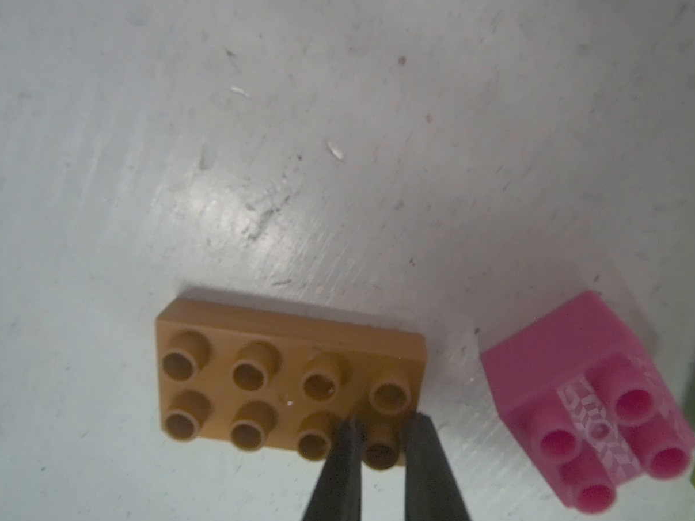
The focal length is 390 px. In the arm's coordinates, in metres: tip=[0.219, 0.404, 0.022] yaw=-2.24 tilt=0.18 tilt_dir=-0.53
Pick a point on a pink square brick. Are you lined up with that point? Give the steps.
Pink square brick: at (584, 403)
Spot straight below the gripper: (365, 429)
Offset right in the picture ≈ 0.045 m
Offset up in the picture ≈ 0.018 m
Picture right, in the arm's axes = (cos(yaw), sin(yaw)) = (cos(-2.24), sin(-2.24)) = (-0.620, -0.784)
Picture up, in the arm's axes = (-sin(yaw), cos(yaw)) = (0.784, -0.620)
Move = offset right * picture right + offset up * picture up = 0.045 * (-0.620, -0.784) + 0.018 * (0.784, -0.620) = (-0.014, -0.046) m
New position = tip + move = (0.219, 0.404) + (-0.014, -0.046) = (0.205, 0.358) m
Distance to move = sqrt((-0.014)^2 + (-0.046)^2) = 0.048 m
Lined up (within 0.02 m)? 0.048 >= 0.02, so no
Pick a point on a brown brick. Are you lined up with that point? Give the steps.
Brown brick: at (279, 385)
Spot straight below the gripper: (365, 429)
Offset right in the picture ≈ -0.020 m
Offset up in the picture ≈ 0.012 m
Picture right, in the arm's axes = (cos(yaw), sin(yaw)) = (cos(-2.24), sin(-2.24)) = (-0.620, -0.784)
Picture up, in the arm's axes = (-sin(yaw), cos(yaw)) = (0.784, -0.620)
Move = offset right * picture right + offset up * picture up = -0.020 * (-0.620, -0.784) + 0.012 * (0.784, -0.620) = (0.022, 0.008) m
New position = tip + move = (0.219, 0.404) + (0.022, 0.008) = (0.241, 0.412) m
Distance to move = sqrt(0.022^2 + 0.008^2) = 0.023 m
Lined up (within 0.02 m)? 0.023 >= 0.02, so no
